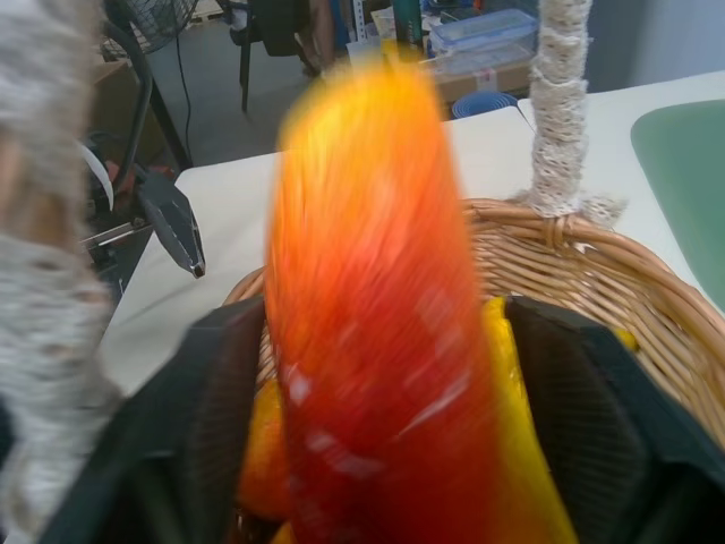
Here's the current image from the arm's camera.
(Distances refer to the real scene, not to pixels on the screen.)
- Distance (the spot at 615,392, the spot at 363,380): 3.7 centimetres.
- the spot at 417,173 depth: 7.9 centimetres.
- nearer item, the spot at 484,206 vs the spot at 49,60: The spot at 49,60.
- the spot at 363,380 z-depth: 7.1 centimetres.
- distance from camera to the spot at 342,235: 7.4 centimetres.
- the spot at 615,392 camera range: 6.4 centimetres.
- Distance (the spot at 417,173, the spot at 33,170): 7.0 centimetres.
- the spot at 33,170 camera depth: 8.1 centimetres.
